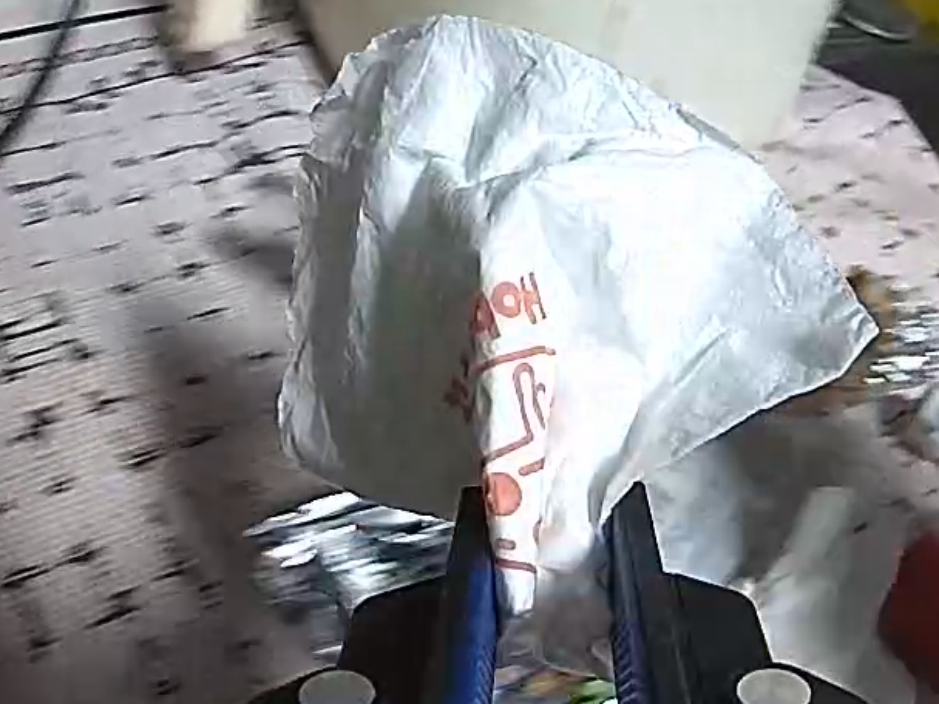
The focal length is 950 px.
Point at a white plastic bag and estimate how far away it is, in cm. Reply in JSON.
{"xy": [545, 275], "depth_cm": 11.3}
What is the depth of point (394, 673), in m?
0.086
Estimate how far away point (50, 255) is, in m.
0.266
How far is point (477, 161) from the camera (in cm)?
12.3
